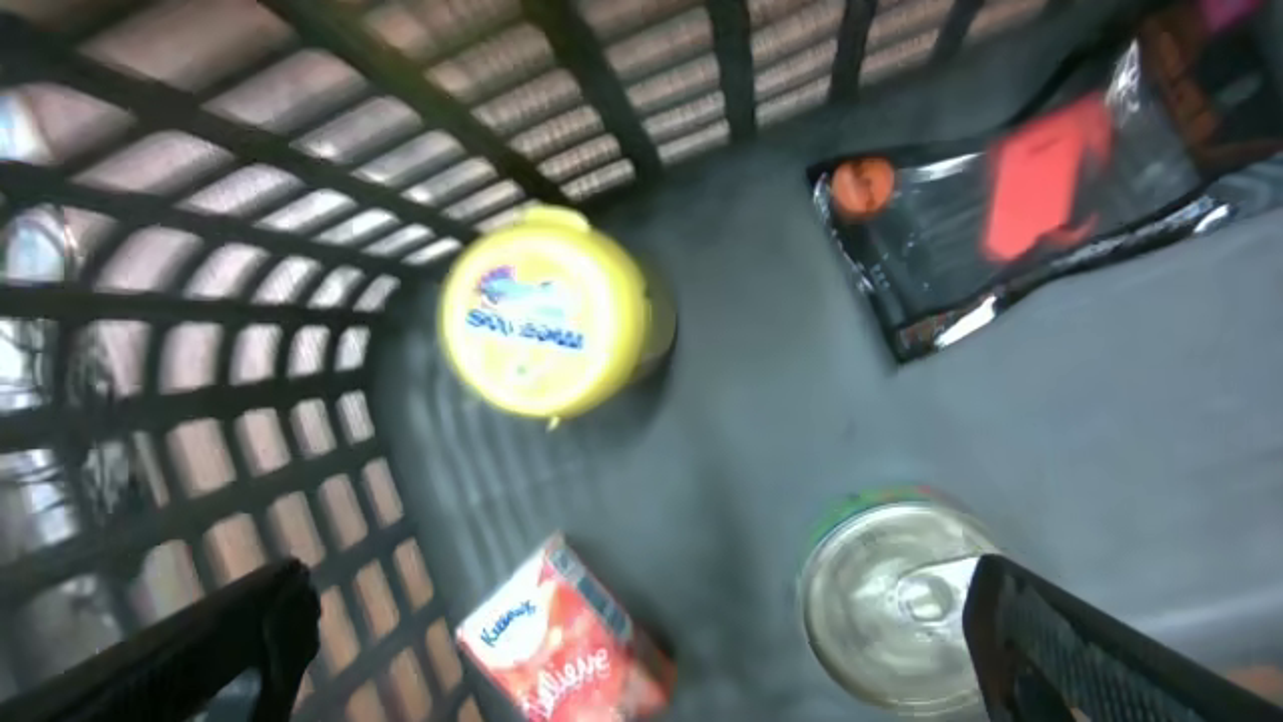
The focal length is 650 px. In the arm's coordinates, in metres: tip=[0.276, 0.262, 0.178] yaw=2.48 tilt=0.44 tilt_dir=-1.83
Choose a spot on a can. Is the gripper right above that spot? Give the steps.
Can: pixel (897, 544)
Going straight down, the gripper lands at: (715, 426)
Offset right in the picture ≈ 0.064 m
Offset up in the picture ≈ -0.033 m
Picture right, in the arm's axes = (cos(yaw), sin(yaw)) = (cos(2.48), sin(2.48)) = (-0.789, 0.614)
Picture up, in the arm's axes = (-sin(yaw), cos(yaw)) = (-0.614, -0.789)
Move = offset right · picture right + offset up · picture up = 0.064 · (-0.789, 0.614) + (-0.033) · (-0.614, -0.789) = (-0.030, 0.065) m
Target = tip + move = (0.276, 0.262) + (-0.030, 0.065) = (0.246, 0.327) m
Distance to move = √((-0.030)² + 0.065²) = 0.072 m
Lined up (within 0.02 m)? 0.072 ≥ 0.02, so no
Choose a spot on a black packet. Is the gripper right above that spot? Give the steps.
Black packet: pixel (1129, 161)
Going straight down, the gripper lands at: (715, 426)
Offset right in the picture ≈ 0.139 m
Offset up in the picture ≈ 0.097 m
Picture right, in the arm's axes = (cos(yaw), sin(yaw)) = (cos(2.48), sin(2.48)) = (-0.789, 0.614)
Picture up, in the arm's axes = (-sin(yaw), cos(yaw)) = (-0.614, -0.789)
Move = offset right · picture right + offset up · picture up = 0.139 · (-0.789, 0.614) + 0.097 · (-0.614, -0.789) = (-0.169, 0.009) m
Target = tip + move = (0.276, 0.262) + (-0.169, 0.009) = (0.107, 0.271) m
Distance to move = √((-0.169)² + 0.009²) = 0.169 m
Lined up (within 0.02 m)? 0.169 ≥ 0.02, so no
